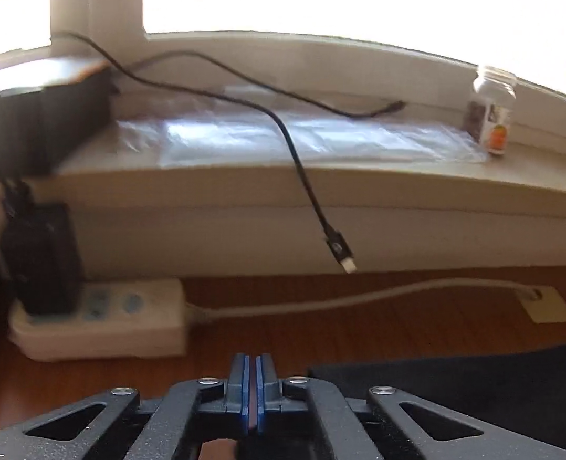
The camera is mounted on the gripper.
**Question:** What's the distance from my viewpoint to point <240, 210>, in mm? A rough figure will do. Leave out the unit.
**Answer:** 302

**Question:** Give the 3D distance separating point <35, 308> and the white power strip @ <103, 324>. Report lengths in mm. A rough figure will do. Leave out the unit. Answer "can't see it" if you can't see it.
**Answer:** 51

